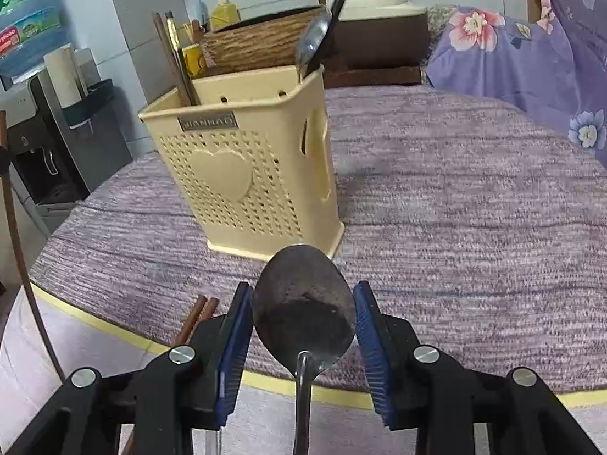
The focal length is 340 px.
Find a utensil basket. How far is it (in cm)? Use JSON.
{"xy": [249, 159], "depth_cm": 23.2}
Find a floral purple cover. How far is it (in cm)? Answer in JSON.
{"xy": [582, 89], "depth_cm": 61.9}
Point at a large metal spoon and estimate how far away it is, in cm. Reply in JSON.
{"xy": [304, 303], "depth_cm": 11.5}
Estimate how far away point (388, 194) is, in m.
0.349
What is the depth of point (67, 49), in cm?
67.3
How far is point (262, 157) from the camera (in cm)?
22.6
